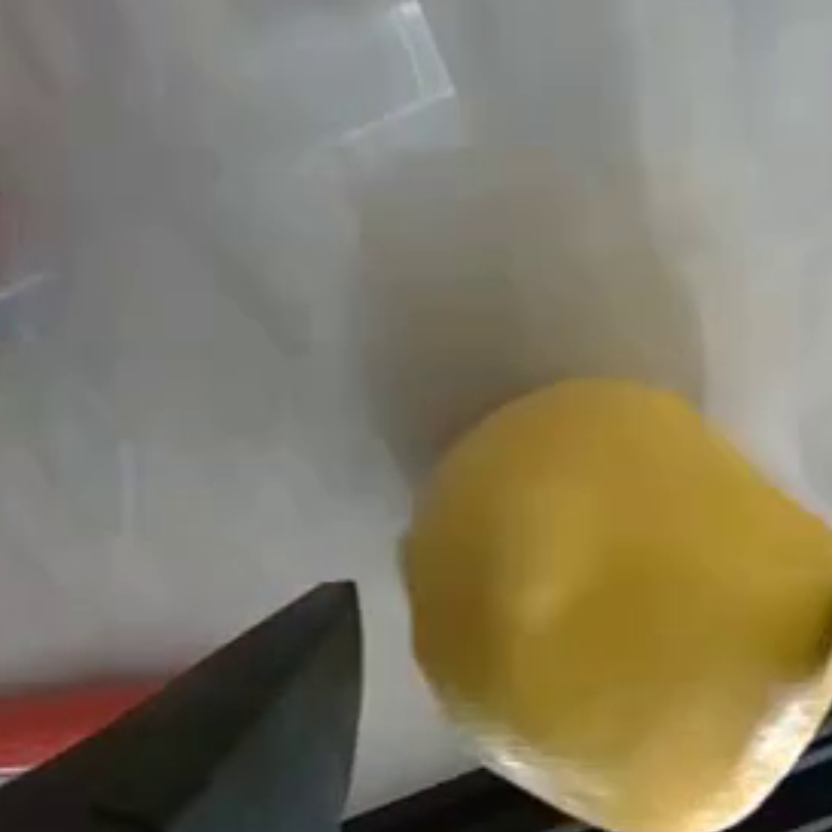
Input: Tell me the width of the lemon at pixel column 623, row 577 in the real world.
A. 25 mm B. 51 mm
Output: B.
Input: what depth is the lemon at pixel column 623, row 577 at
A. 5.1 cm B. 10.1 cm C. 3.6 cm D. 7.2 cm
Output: B.
